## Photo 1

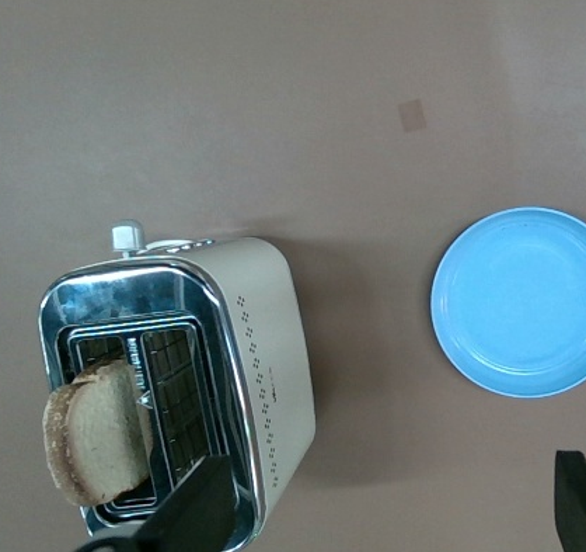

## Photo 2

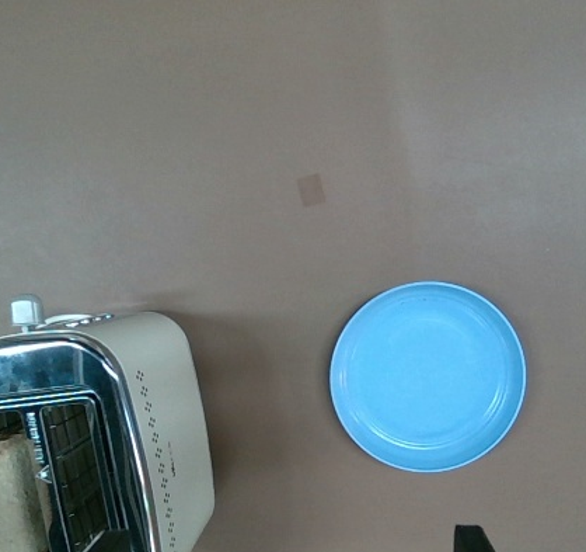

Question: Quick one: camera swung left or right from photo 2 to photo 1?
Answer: left

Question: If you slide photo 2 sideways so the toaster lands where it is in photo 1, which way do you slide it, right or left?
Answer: right

